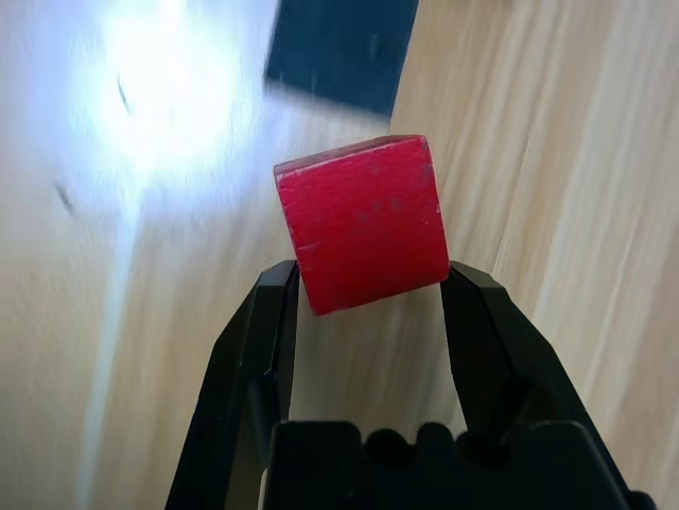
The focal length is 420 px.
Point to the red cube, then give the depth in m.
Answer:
[365,222], 0.111 m

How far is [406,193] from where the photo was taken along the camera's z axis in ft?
0.36

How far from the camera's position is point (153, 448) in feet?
0.53

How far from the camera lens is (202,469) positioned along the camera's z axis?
64 millimetres

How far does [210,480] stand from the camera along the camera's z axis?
2.46 inches

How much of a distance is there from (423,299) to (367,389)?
44mm

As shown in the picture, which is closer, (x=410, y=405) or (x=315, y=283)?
(x=315, y=283)

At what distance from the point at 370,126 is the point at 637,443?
0.19 meters

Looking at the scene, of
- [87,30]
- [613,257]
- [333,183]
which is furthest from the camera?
[613,257]

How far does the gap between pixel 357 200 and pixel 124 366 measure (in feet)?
0.37

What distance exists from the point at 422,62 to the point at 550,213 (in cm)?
8.0

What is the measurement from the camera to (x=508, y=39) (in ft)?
0.53

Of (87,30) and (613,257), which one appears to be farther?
(613,257)

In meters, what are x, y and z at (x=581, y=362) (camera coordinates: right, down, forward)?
(0.109, 0.048, 0.182)

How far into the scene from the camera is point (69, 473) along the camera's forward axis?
0.16 meters

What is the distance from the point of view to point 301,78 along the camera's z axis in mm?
154

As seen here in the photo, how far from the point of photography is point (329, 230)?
4.33 inches

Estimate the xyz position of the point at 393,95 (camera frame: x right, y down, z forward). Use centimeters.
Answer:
(2.3, -6.0, 15.9)
